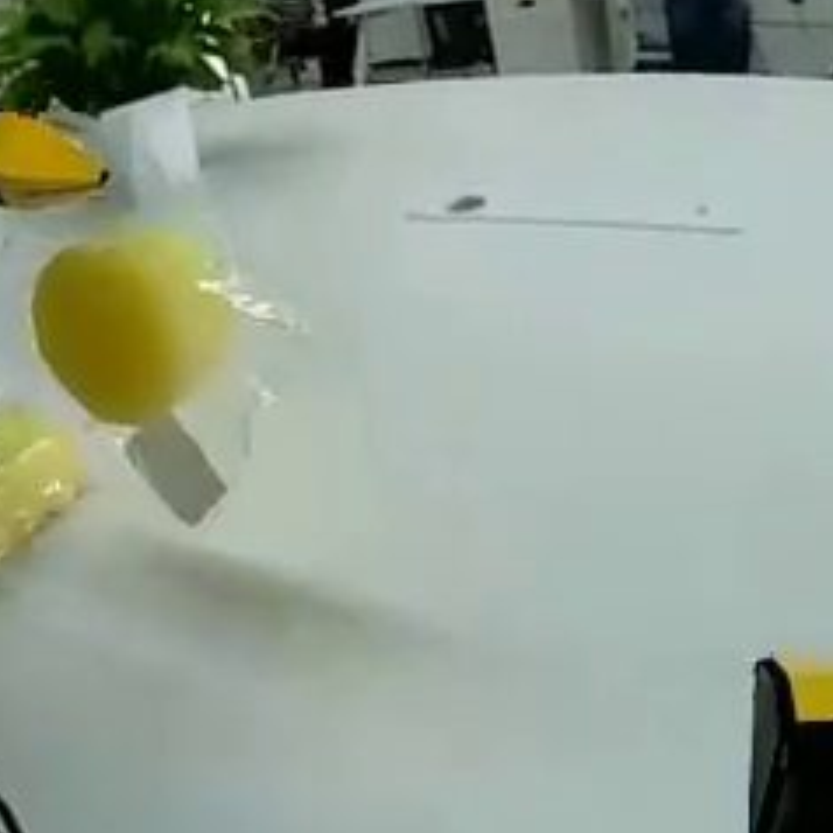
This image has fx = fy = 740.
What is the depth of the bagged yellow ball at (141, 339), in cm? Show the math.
True size ≈ 6.9 cm
Edge pixels: (93, 242), (176, 408)
Apparent size = √((176 - 93)² + (408 - 242)²) = 186 px
Distance = focal length × true size / apparent size = 740 × 6.9 / 186 = 27.5 cm
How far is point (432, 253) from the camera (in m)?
0.576
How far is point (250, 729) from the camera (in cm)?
24.9
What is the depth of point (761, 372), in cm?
35.2
